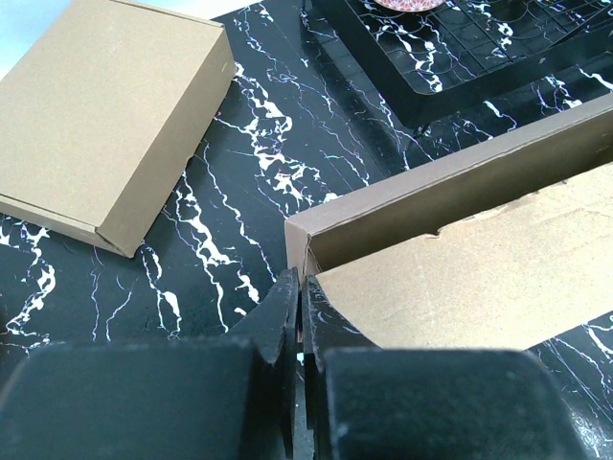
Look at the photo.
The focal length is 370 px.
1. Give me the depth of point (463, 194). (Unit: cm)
18.5 cm
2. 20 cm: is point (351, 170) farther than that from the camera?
Yep
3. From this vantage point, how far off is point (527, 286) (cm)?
15.7 cm
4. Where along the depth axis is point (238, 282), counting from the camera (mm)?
350 mm
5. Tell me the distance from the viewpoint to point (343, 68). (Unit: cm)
45.6 cm
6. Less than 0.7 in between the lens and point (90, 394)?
Nope
